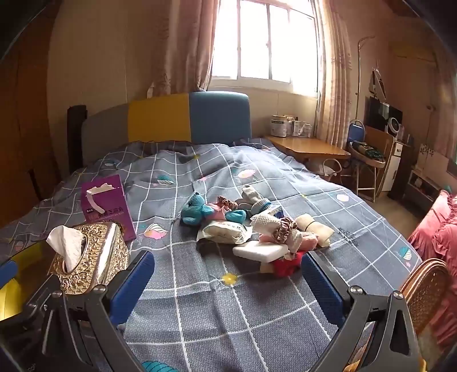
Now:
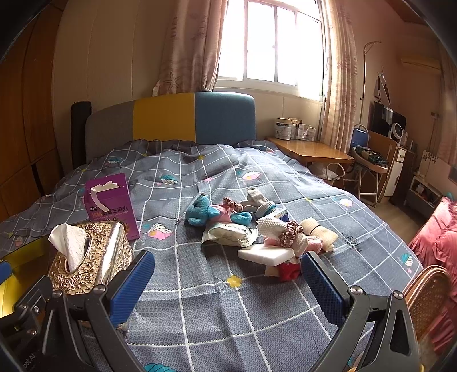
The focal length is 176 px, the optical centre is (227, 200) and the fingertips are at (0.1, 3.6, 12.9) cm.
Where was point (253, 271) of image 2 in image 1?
[248, 269]
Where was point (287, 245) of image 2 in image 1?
[281, 241]
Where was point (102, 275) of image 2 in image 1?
[98, 274]
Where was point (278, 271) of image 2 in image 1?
[273, 267]
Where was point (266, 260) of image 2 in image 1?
[260, 256]
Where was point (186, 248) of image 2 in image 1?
[181, 247]
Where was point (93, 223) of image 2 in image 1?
[89, 225]
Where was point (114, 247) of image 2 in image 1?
[110, 248]
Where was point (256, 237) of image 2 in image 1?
[251, 234]
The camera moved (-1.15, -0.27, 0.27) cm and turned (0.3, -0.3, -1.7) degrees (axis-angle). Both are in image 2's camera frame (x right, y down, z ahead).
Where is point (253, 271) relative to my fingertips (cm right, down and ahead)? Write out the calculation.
Match in image 1: (248, 269)
Lens distortion: small
Without the rotation = (248, 269) rotated by (-0.3, 0.3, 1.7) degrees = (247, 271)
Shift in x = 247 − 253 = -6 px, too small to triangulate
Estimated depth ≈ 31.2 cm
Right of the camera ≈ 5.0 cm
Down from the camera ≈ 13.6 cm
From the fingertips = (right, down, depth) − fingertips = (5.0, 13.6, 31.2) − (0.1, 3.6, 12.9) = (4.9, 10.0, 18.3) cm
Between the fingers? no
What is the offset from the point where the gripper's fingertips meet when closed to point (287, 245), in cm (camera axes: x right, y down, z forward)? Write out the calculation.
Match in image 1: (281, 241)
Lens distortion: small
Without the rotation = (281, 241) rotated by (-0.3, 0.3, 1.7) degrees = (281, 244)
Shift in x = 281 − 287 = -6 px, too small to triangulate
Estimated depth ≈ 29.6 cm
Right of the camera ≈ 10.8 cm
Down from the camera ≈ 8.0 cm
From the fingertips = (right, down, depth) − fingertips = (10.8, 8.0, 29.6) − (0.1, 3.6, 12.9) = (10.7, 4.4, 16.7) cm
Between the fingers? no
